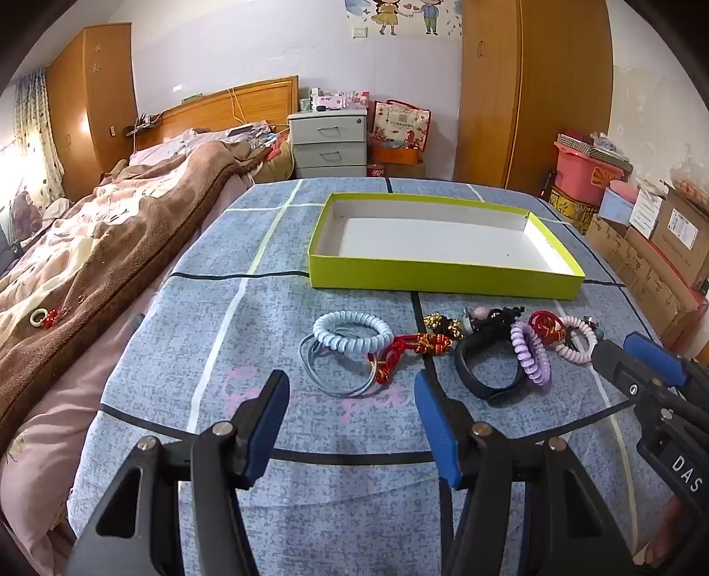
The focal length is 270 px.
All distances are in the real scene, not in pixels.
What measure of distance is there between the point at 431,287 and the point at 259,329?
148 mm

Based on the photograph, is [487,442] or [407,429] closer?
[487,442]

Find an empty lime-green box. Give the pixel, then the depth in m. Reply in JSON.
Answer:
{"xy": [443, 276], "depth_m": 0.218}

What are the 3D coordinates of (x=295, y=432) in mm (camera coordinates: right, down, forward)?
(-32, 75, 145)

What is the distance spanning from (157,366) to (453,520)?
0.230 m

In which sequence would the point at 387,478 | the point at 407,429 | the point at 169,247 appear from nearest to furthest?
the point at 387,478, the point at 407,429, the point at 169,247

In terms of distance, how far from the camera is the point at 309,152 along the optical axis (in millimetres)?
1255

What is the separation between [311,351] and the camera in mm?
192

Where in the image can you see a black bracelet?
(488, 370)

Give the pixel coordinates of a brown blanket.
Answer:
(111, 248)

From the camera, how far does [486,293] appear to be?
22.6cm

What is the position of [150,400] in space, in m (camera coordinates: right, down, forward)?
(-0.148, 0.071, 0.152)

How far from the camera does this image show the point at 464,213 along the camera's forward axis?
323 mm

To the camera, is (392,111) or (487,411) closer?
(487,411)

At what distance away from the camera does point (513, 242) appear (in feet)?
0.977

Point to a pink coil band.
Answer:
(576, 341)

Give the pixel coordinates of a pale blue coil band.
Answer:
(352,330)

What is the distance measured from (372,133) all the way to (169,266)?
1.440 metres

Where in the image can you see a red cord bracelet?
[547,328]

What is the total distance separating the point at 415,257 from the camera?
0.272m

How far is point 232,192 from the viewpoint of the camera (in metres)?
0.714

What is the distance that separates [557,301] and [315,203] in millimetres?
342

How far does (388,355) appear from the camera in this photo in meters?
0.178
